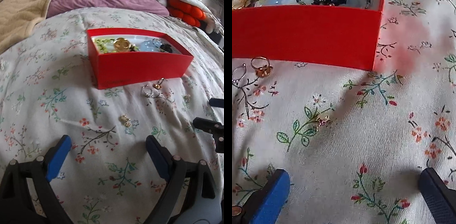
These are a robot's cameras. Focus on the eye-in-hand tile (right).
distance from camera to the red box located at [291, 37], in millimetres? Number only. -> 130
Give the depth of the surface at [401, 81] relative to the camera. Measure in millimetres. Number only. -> 134
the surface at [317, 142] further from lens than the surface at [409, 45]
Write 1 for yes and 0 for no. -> 0
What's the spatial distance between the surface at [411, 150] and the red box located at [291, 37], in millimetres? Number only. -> 113
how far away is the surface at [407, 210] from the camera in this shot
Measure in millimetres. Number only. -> 97
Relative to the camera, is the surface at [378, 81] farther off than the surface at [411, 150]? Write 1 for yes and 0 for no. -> 1
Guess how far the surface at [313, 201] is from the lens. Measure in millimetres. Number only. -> 107
